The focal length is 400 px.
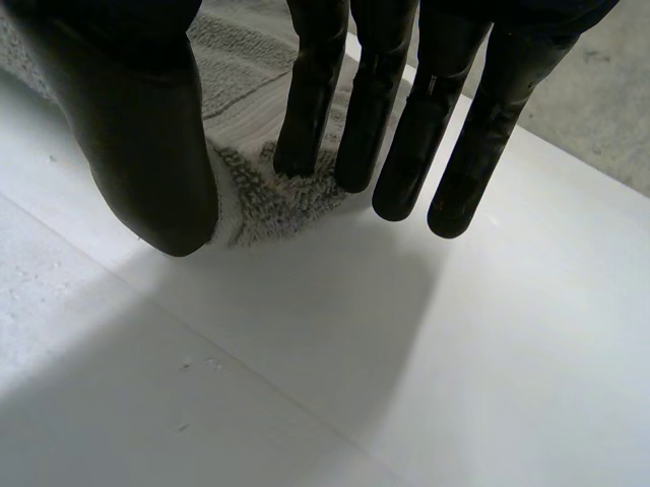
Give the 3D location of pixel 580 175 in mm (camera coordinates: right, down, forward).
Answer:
(293, -74, 449)

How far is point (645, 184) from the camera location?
51.7 centimetres

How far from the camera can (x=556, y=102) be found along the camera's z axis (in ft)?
1.692

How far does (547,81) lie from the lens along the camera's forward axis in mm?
508

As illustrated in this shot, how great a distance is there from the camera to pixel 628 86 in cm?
47.9

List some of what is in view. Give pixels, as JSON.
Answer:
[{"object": "towel", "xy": [255, 202]}, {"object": "bare table", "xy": [407, 385]}]

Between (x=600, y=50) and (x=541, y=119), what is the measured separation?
0.313 feet

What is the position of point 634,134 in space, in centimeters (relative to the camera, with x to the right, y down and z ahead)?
(39.3, -13.3, 49.8)

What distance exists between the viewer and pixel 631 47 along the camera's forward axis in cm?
46.2

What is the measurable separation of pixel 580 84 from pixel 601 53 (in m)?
0.038

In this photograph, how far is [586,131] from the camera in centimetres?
51.7

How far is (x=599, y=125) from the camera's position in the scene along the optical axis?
1.666 feet

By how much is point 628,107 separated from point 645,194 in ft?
0.391

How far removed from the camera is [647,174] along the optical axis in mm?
511
